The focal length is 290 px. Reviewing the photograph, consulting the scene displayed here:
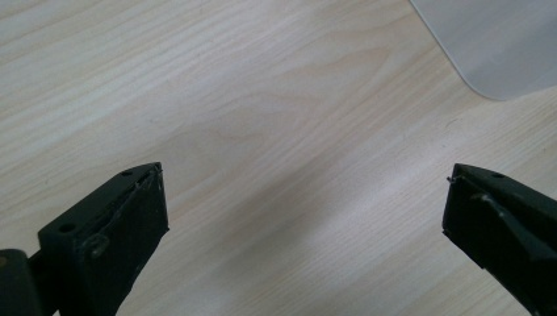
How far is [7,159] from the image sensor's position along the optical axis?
0.504 ft

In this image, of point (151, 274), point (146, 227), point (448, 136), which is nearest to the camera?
point (146, 227)

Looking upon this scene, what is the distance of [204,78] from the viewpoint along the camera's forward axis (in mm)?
165

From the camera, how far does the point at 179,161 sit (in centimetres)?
16.0

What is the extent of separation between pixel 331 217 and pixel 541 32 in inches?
7.29

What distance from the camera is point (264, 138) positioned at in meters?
0.165

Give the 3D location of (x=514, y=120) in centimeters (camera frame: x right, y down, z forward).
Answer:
(14.9, -2.4, 17.9)

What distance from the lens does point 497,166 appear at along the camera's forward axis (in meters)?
0.175

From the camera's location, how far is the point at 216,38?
168 mm

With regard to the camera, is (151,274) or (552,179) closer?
(151,274)

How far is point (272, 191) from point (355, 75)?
0.281 ft

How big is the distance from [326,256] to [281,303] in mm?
36

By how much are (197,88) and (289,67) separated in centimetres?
5.5

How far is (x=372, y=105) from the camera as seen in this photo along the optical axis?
0.172 meters

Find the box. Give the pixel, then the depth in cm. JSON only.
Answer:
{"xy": [499, 45], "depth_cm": 18.3}

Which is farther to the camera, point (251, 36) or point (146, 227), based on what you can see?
point (251, 36)

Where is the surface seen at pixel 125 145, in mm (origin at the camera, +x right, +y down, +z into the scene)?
(-86, -7, 159)

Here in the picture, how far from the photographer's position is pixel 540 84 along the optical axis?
0.183 m
